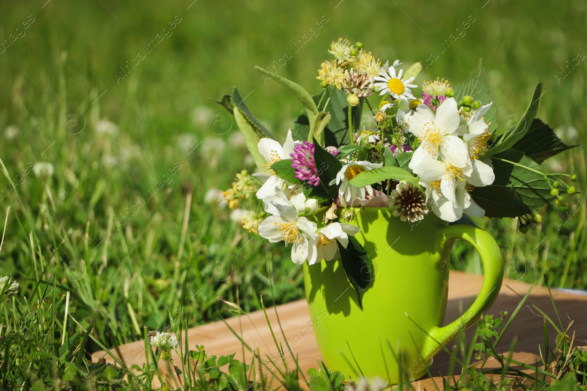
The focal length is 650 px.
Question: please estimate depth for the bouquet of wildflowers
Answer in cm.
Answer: 39.0 cm

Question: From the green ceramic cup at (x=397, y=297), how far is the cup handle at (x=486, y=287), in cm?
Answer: 5.3 cm

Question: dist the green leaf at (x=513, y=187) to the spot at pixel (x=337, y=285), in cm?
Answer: 12.2 cm

